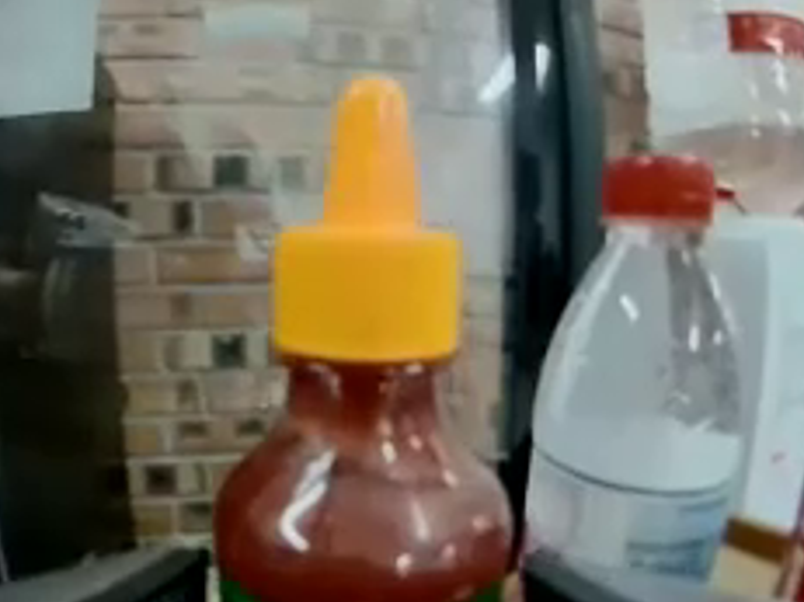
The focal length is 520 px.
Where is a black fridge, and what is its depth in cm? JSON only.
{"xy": [46, 137], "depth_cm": 25.1}
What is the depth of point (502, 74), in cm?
26.8
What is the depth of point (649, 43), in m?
0.651
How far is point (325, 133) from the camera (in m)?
0.270
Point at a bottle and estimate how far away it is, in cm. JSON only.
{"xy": [363, 530], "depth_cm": 7.1}
